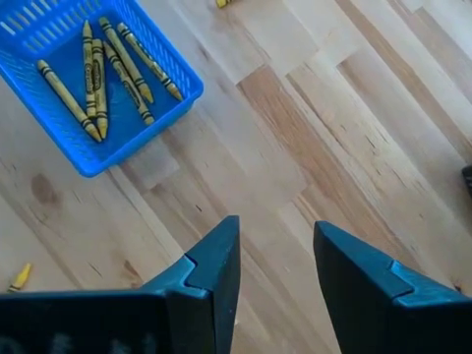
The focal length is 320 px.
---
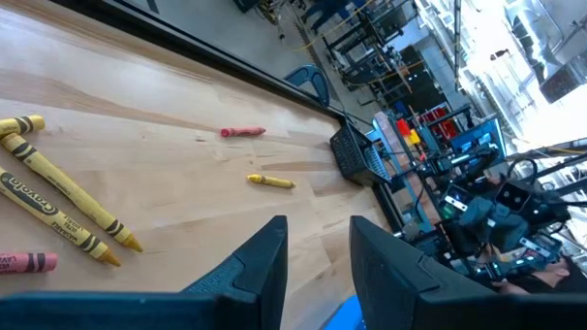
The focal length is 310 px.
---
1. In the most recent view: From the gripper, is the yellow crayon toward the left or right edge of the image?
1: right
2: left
2
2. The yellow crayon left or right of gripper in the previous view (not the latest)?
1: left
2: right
1
